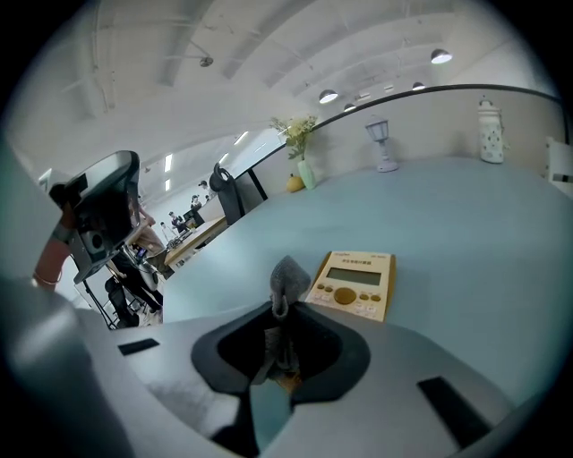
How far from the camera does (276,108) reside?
3.007m

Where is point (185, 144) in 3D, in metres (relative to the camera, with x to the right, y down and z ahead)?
(-1.714, -1.524, 1.747)

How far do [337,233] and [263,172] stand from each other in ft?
2.462

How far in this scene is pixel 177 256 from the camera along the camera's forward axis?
3.237 feet

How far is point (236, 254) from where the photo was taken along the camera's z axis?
34.4 cm

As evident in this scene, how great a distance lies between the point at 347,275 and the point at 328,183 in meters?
0.480

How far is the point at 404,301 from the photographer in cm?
9.0

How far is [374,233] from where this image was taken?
0.180 meters

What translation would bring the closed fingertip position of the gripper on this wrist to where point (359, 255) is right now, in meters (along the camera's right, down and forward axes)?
(0.090, -0.028, 0.036)

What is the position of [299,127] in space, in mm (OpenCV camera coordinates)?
(50, -405, 437)

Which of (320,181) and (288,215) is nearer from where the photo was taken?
(288,215)

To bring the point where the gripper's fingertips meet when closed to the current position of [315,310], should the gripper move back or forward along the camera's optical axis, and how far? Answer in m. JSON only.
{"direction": "back", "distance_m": 0.023}

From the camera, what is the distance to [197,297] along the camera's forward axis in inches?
9.72

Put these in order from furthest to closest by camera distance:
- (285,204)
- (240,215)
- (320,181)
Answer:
(240,215), (320,181), (285,204)

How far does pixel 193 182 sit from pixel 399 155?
642.6 centimetres

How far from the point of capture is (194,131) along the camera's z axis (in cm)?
177.0

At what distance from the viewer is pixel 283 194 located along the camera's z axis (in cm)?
74.8

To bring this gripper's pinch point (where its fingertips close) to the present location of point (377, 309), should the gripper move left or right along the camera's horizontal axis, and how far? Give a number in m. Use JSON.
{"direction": "right", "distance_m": 0.080}

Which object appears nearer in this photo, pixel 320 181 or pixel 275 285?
pixel 275 285

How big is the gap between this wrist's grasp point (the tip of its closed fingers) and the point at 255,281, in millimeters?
120

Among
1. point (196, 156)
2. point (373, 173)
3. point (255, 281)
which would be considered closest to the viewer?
point (255, 281)

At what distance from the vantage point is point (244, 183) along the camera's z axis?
983mm

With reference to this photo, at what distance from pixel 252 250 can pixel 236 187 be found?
64.2cm

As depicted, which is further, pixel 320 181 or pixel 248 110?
pixel 248 110

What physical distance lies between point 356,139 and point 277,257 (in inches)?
21.75

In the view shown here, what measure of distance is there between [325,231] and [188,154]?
495.6 cm

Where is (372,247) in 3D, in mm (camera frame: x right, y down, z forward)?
(115, 18, 161)
